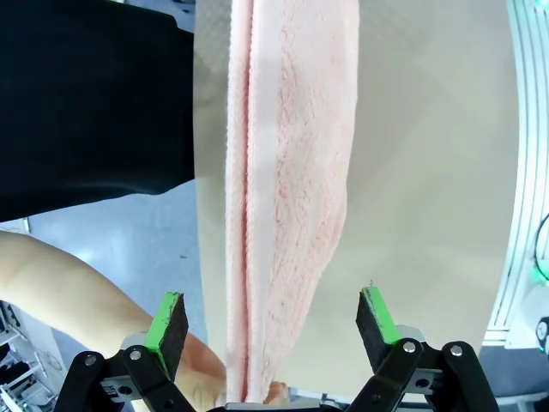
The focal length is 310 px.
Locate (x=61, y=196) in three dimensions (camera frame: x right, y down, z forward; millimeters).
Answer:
(-329, -23, 406)

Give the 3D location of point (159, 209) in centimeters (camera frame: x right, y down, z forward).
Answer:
(-66.5, -0.6, 173.6)

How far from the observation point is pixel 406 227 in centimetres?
49.3

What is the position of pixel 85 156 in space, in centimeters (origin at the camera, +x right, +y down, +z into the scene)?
(-28.4, -8.2, 40.7)

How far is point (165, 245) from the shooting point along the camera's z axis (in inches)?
69.74

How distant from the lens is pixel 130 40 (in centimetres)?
43.0

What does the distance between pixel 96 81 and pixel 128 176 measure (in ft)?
0.586

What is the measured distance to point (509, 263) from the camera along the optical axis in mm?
559

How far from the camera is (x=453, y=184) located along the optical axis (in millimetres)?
453

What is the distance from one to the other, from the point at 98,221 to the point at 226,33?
1.872 metres

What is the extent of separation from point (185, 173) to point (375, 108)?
39.8 cm

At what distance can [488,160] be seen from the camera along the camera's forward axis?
1.389 feet

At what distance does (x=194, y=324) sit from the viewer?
1832mm

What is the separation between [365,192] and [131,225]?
5.582ft

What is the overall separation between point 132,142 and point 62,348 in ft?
11.334

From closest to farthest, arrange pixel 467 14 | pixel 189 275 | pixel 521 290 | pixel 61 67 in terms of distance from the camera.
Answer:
1. pixel 61 67
2. pixel 467 14
3. pixel 521 290
4. pixel 189 275

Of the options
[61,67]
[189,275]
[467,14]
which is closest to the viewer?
[61,67]

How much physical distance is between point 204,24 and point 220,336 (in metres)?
0.678

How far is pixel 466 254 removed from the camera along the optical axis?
0.465m

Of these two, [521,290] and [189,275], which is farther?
[189,275]

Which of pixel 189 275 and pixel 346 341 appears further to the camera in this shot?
pixel 189 275

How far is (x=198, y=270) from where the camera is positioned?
1725 mm

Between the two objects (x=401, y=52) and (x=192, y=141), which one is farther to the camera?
(x=192, y=141)
